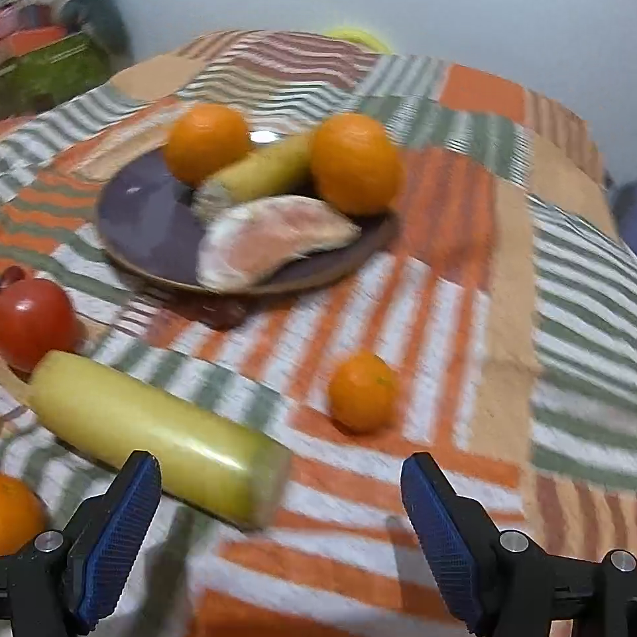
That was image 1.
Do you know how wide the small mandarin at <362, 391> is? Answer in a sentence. The real-world width of the small mandarin at <362, 391> is close to 3.2 cm.
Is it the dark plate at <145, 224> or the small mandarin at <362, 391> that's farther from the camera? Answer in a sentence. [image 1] Of the pair the dark plate at <145, 224> and the small mandarin at <362, 391>, the one farther out is the dark plate.
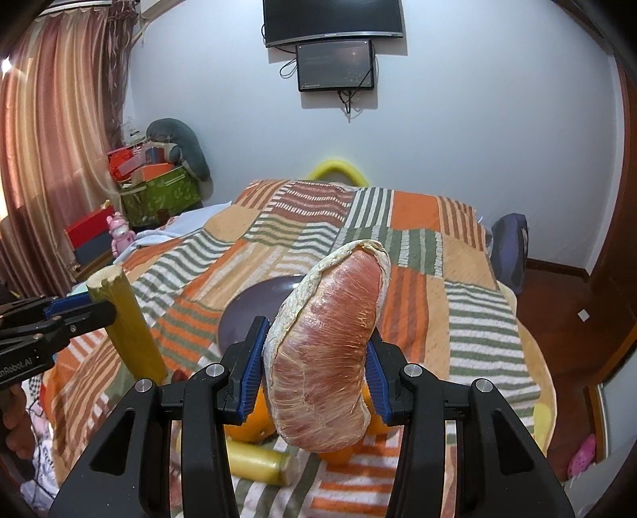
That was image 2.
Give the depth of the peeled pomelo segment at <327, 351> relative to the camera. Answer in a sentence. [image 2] The peeled pomelo segment at <327, 351> sits 8.9 cm from the camera.
